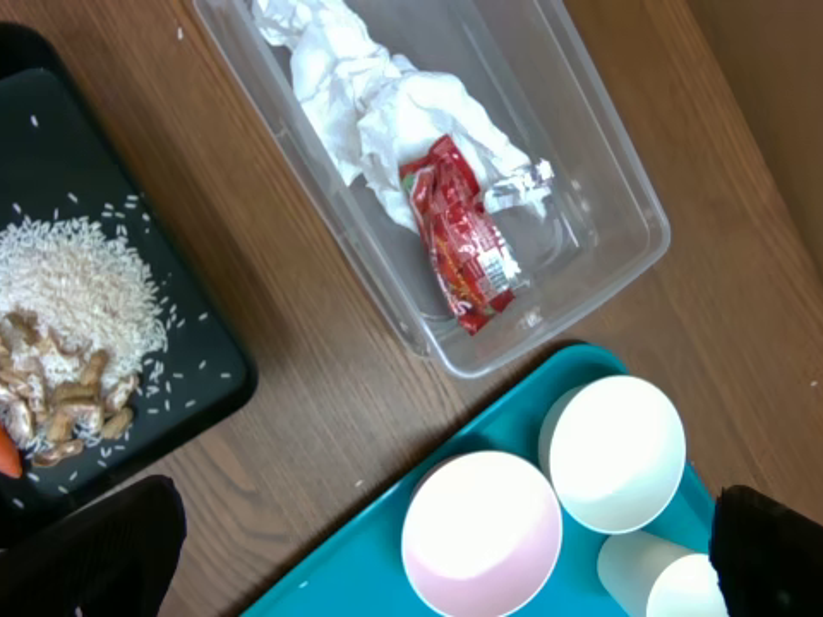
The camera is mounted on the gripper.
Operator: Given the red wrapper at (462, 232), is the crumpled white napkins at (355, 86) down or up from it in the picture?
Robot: up
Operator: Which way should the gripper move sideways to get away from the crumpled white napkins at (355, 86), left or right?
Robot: right
